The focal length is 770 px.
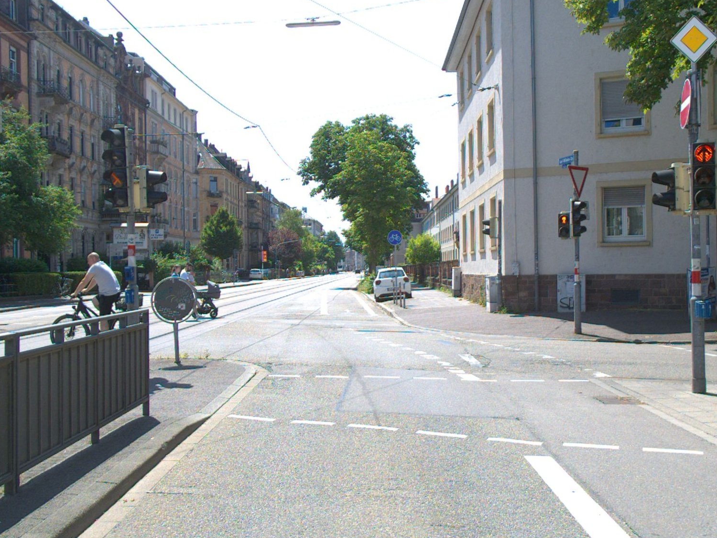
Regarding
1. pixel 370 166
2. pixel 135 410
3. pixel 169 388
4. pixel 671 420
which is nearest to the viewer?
pixel 135 410

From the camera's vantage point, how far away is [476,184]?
29.1 metres

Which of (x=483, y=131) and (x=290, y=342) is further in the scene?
(x=483, y=131)

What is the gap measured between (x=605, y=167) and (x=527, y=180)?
7.40ft

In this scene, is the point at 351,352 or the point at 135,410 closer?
the point at 135,410

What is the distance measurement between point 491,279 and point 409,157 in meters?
40.3

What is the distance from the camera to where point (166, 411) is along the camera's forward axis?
8.04 m

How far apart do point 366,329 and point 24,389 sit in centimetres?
1514

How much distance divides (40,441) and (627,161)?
19810 millimetres

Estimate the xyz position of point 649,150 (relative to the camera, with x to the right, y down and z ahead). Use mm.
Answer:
(8246, -3204, 21664)

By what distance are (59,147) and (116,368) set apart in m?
49.7

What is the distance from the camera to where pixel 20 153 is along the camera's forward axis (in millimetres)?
37137

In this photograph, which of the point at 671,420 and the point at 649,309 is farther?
the point at 649,309

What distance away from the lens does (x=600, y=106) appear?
22.2 metres

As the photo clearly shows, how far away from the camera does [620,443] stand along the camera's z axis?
6.97 meters

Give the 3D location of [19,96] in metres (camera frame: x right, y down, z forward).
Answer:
(-21.38, -10.36, 49.33)

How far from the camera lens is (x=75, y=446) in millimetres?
5885

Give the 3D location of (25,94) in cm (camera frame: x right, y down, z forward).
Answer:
(-2132, -1063, 4999)

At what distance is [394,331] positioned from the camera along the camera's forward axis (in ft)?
64.2

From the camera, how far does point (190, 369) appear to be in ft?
37.3

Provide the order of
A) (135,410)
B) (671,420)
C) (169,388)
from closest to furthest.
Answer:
(135,410), (671,420), (169,388)

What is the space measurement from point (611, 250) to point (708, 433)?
1540 centimetres

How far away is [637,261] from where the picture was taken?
21831mm
